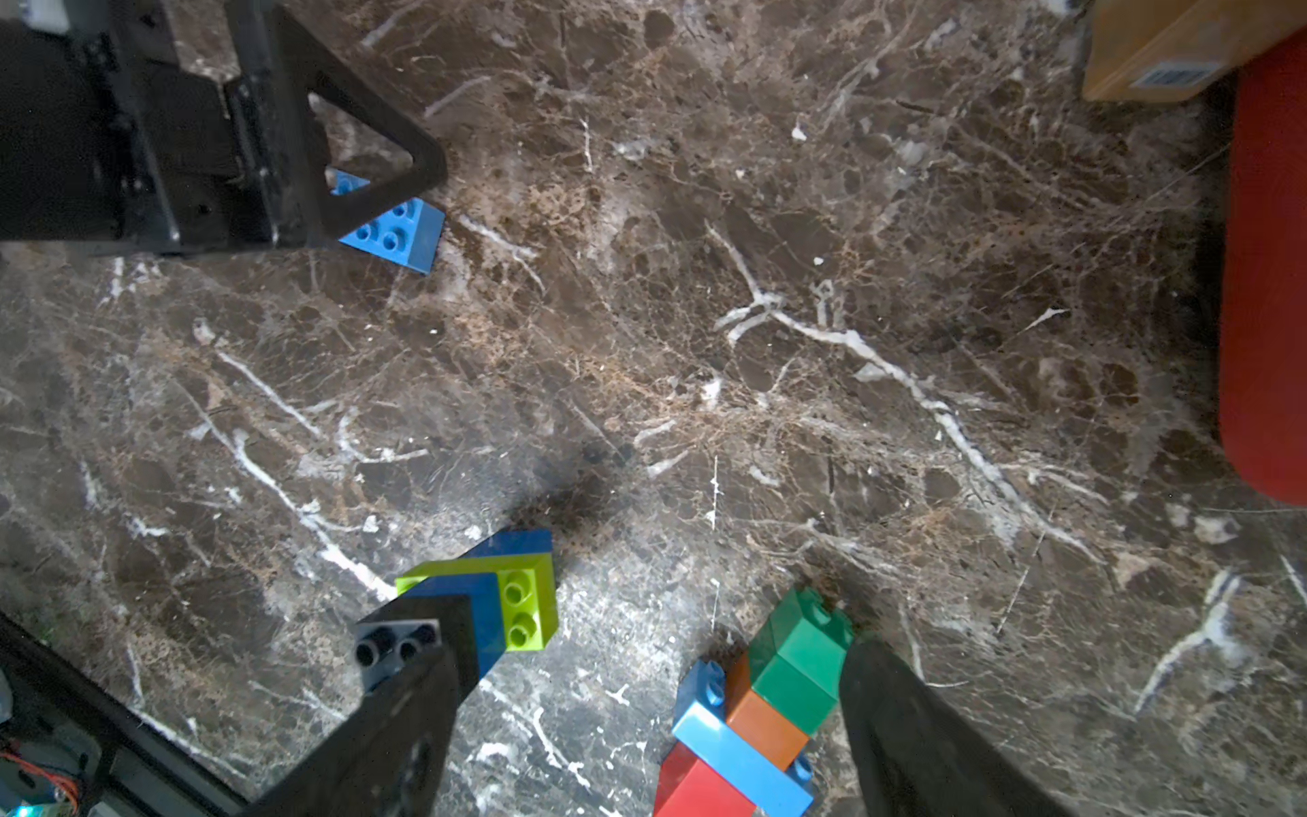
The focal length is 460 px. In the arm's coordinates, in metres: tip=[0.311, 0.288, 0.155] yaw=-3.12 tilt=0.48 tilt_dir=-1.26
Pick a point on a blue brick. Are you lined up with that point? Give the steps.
Blue brick: at (778, 790)
Where the gripper would land: (695, 512)
Error right in the image ~ 0.039 m
Error up in the image ~ -0.106 m
Image right, in the arm's axes = (cos(yaw), sin(yaw)) = (cos(-3.12), sin(-3.12)) = (-1.000, -0.022)
Image up, in the arm's axes = (-sin(yaw), cos(yaw)) = (0.022, -1.000)
Move = error right * image right + error up * image up = 0.039 * (-1.000, -0.022) + (-0.106) * (0.022, -1.000) = (-0.041, 0.105) m
New position = tip + move = (0.311, 0.288) + (-0.041, 0.105) = (0.270, 0.393) m
Length of the move = sqrt((-0.041)**2 + 0.105**2) = 0.113 m
Lined up (within 0.02 m)? 0.113 >= 0.02, so no
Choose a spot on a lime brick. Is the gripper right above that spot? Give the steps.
Lime brick: at (528, 602)
Where the gripper would land: (695, 512)
Error right in the image ~ -0.065 m
Error up in the image ~ -0.026 m
Image right, in the arm's axes = (cos(yaw), sin(yaw)) = (cos(-3.12), sin(-3.12)) = (-1.000, -0.022)
Image up, in the arm's axes = (-sin(yaw), cos(yaw)) = (0.022, -1.000)
Move = error right * image right + error up * image up = -0.065 * (-1.000, -0.022) + (-0.026) * (0.022, -1.000) = (0.064, 0.027) m
New position = tip + move = (0.311, 0.288) + (0.064, 0.027) = (0.375, 0.315) m
Length of the move = sqrt(0.064**2 + 0.027**2) = 0.069 m
Lined up (within 0.02 m)? 0.069 >= 0.02, so no
